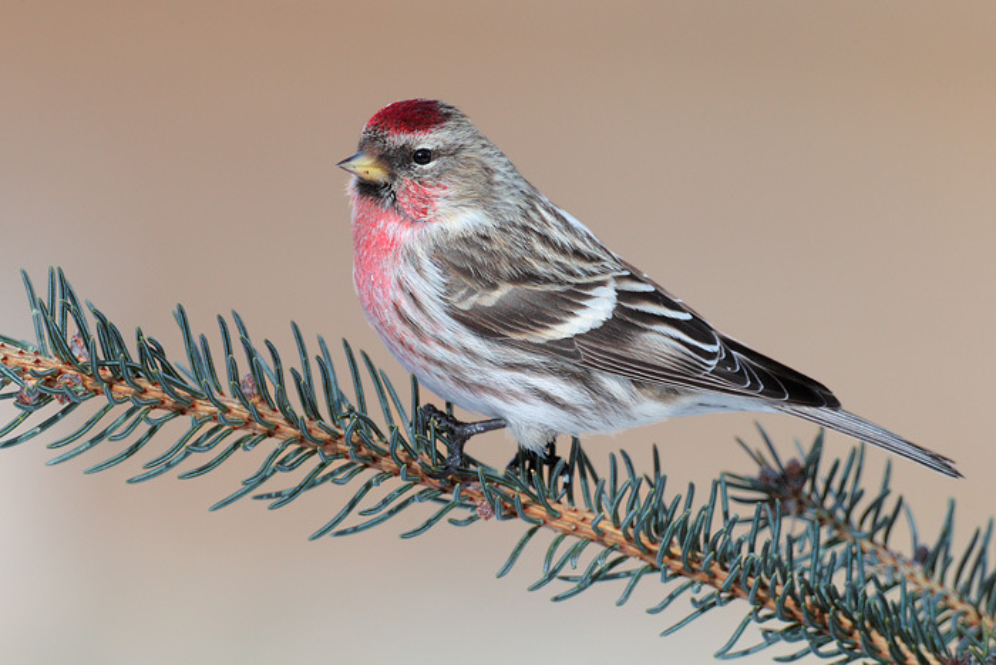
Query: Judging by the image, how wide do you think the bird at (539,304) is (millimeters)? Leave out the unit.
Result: 50
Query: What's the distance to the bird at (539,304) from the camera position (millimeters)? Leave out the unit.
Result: 245
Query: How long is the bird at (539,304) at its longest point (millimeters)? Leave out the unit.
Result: 125
